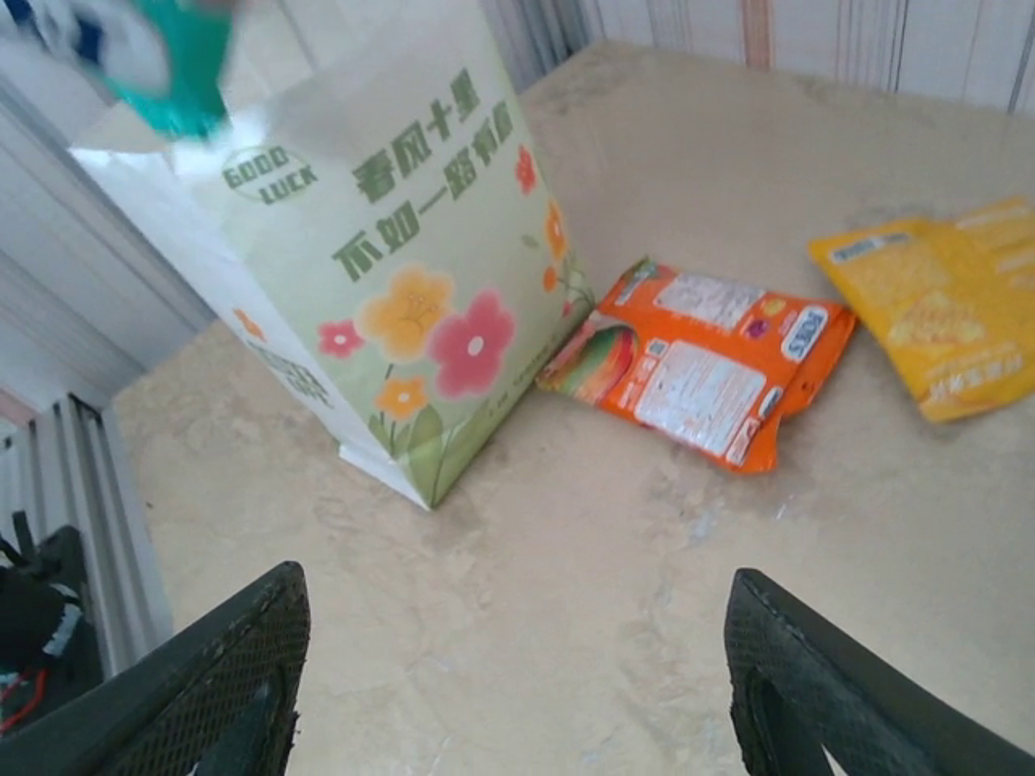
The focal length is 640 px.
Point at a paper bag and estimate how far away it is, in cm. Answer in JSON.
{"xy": [367, 225], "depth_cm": 30.3}
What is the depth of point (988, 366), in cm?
33.5
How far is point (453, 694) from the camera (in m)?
0.348
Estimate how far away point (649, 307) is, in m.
0.433
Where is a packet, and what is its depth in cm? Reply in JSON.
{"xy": [702, 359], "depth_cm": 39.4}
